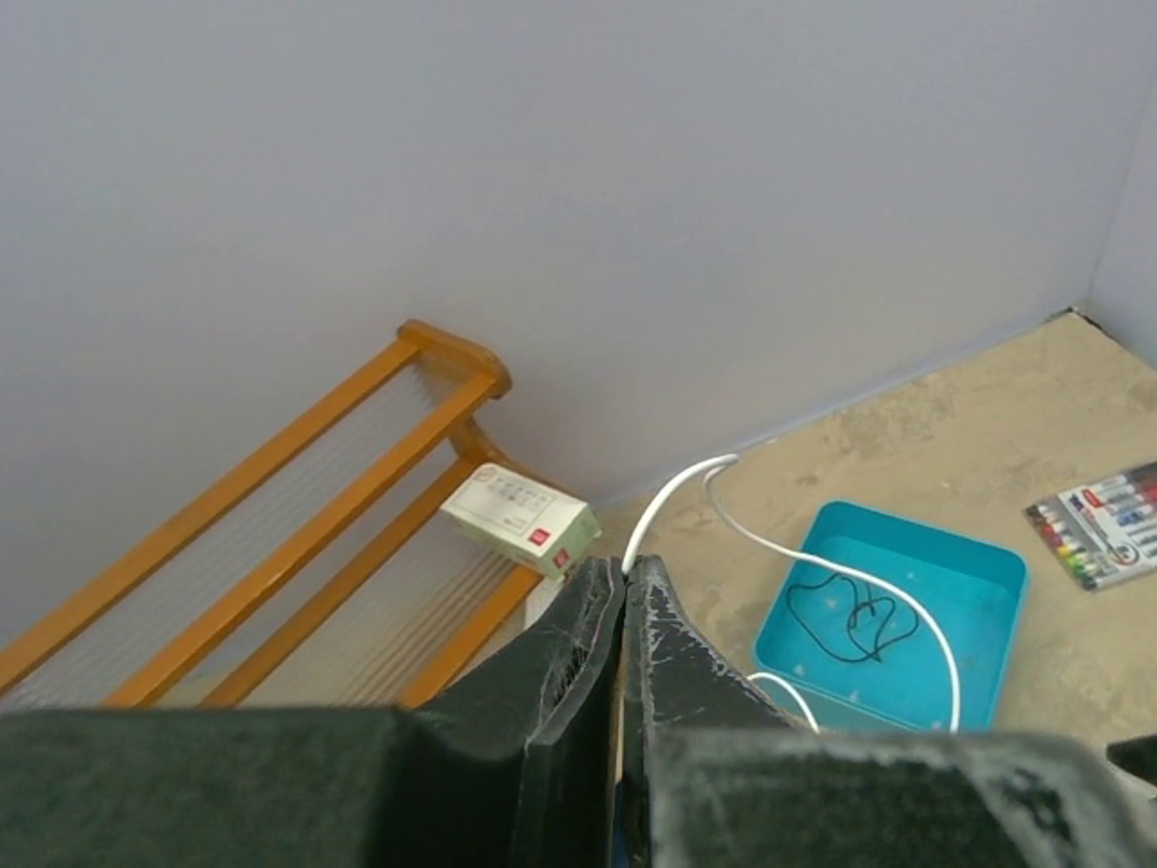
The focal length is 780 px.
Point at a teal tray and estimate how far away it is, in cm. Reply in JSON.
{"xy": [962, 577], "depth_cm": 70.1}
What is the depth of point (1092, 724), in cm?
60.1
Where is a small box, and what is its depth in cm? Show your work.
Pixel: (505, 507)
Edge pixels: (504, 553), (539, 483)
Size in the image = √((539 - 504)² + (553 - 483)²) = 78 px
Actual size ≈ 6.0 cm
Distance from the camera = focal length · actual size / size in the image = 780 · 6.0 / 78 = 60.0 cm
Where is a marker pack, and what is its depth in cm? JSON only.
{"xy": [1121, 525], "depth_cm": 70.1}
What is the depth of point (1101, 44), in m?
0.693
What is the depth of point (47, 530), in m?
0.598
